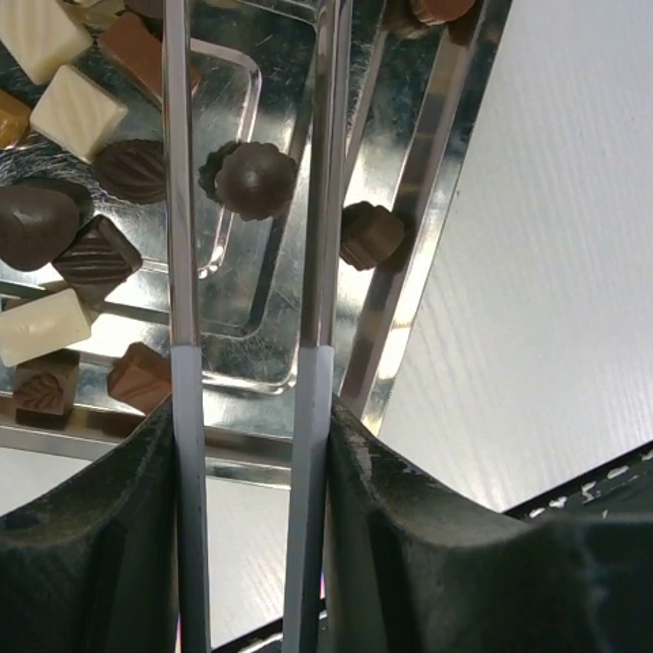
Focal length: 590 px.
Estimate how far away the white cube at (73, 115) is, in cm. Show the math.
Actual size: about 2.5 cm
Edges: (54, 142), (97, 85)
Size in pixels = sqrt((97 - 54)^2 + (142 - 85)^2) = 71 px
Depth = focal length * actual size / size in pixels = 590 * 2.5 / 71 = 20.8 cm
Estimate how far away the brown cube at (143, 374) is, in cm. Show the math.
Actual size: about 2.4 cm
Edges: (126, 403), (157, 353)
Size in pixels = sqrt((157 - 126)^2 + (403 - 353)^2) = 59 px
Depth = focal length * actual size / size in pixels = 590 * 2.4 / 59 = 24.0 cm
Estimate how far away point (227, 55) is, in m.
0.222
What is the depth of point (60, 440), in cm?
24.7
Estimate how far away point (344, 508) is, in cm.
9.8
